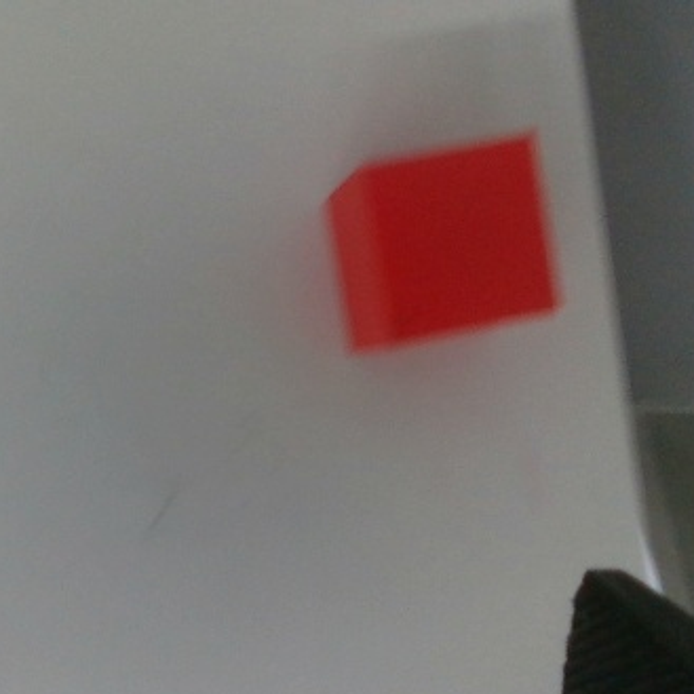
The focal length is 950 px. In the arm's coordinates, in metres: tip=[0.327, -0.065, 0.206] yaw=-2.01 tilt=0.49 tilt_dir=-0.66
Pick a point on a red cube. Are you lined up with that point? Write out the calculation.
Red cube: pixel (435, 211)
Going straight down, the gripper lands at: (181, 562)
Gap right in the image: about 0.064 m
Gap up in the image: about 0.095 m
Image right, in the arm's axes = (cos(yaw), sin(yaw)) = (cos(-2.01), sin(-2.01)) = (-0.425, -0.905)
Image up, in the arm's axes = (-sin(yaw), cos(yaw)) = (0.905, -0.425)
Move = gap right * image right + gap up * image up = 0.064 * (-0.425, -0.905) + 0.095 * (0.905, -0.425) = (0.059, -0.098) m
Target = tip + move = (0.327, -0.065) + (0.059, -0.098) = (0.386, -0.163) m
Distance to move = sqrt(0.059^2 + (-0.098)^2) = 0.114 m
Lined up (within 0.02 m)? 0.114 >= 0.02, so no
